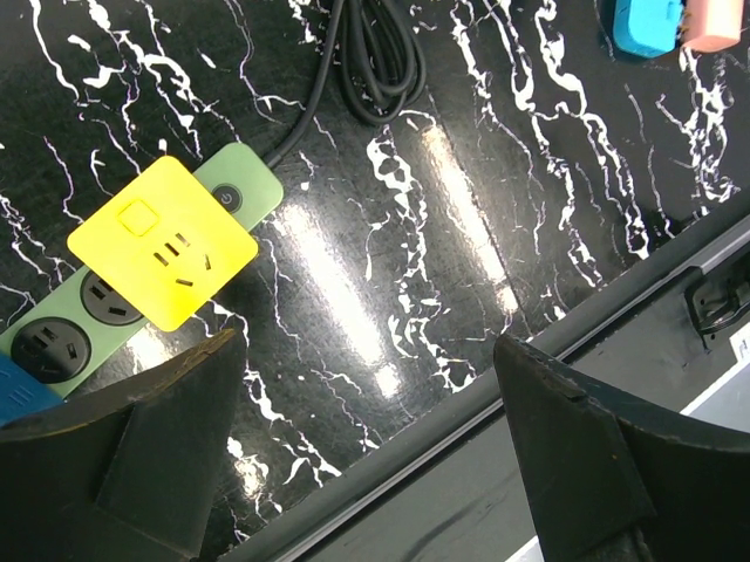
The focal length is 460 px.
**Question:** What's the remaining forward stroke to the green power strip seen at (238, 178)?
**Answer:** 5.4 inches

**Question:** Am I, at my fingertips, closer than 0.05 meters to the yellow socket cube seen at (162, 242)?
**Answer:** no

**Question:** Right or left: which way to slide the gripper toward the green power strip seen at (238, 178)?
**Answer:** left

